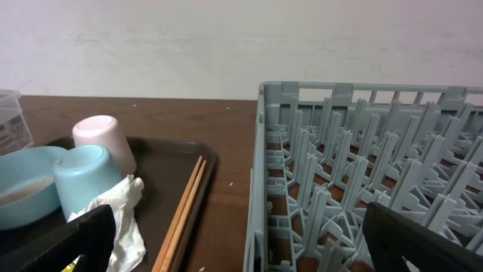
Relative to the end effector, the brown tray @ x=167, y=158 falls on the left.
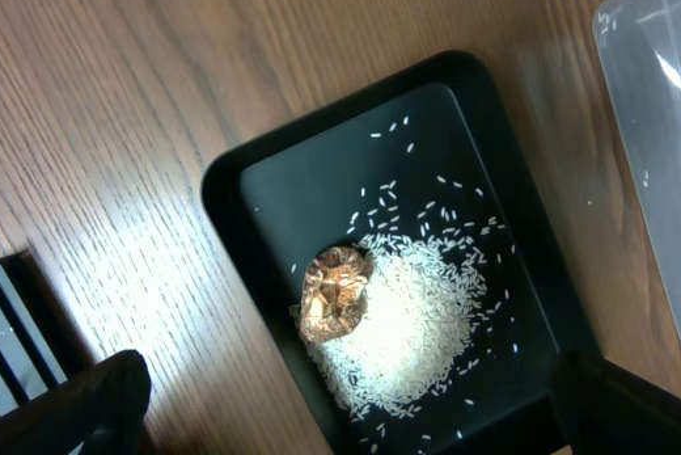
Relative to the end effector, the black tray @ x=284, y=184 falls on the left.
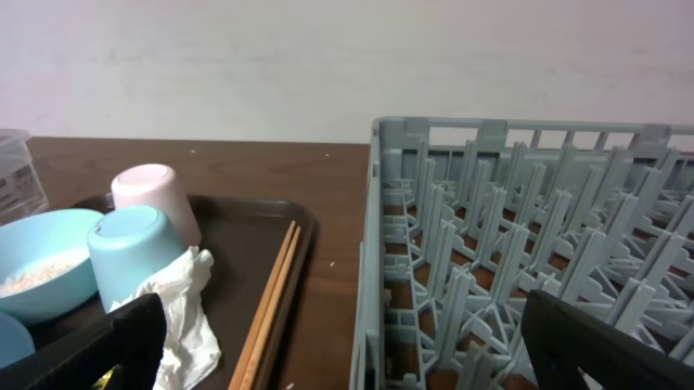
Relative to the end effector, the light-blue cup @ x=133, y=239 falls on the left.
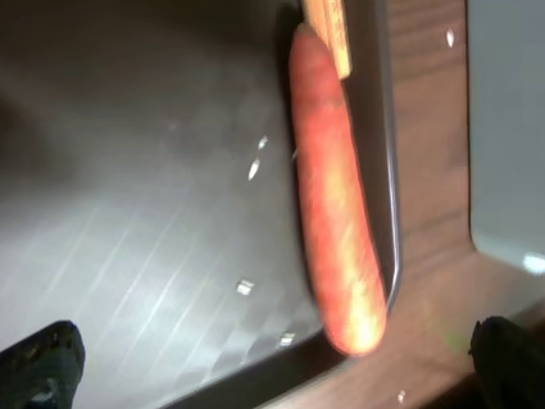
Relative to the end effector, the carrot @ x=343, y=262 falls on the right.
